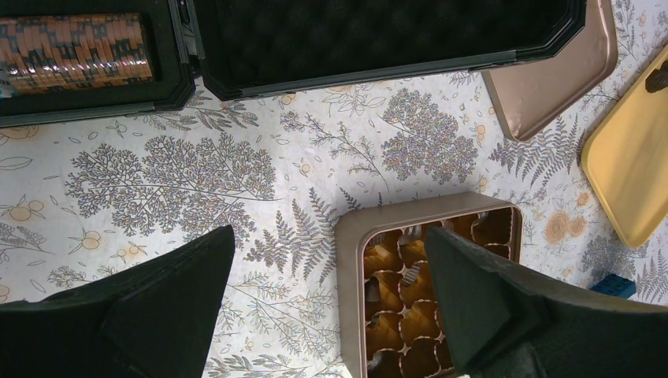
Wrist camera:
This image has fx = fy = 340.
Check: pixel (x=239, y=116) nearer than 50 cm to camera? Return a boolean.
True
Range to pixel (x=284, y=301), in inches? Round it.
About 13 in from the camera.
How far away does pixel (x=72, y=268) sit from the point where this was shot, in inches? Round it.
10 in, roughly.
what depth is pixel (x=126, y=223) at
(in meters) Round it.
Looks like 0.27 m.
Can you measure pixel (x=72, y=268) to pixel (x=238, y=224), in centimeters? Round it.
Looks like 13 cm.
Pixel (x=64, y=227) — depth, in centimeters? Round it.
That's 25 cm.
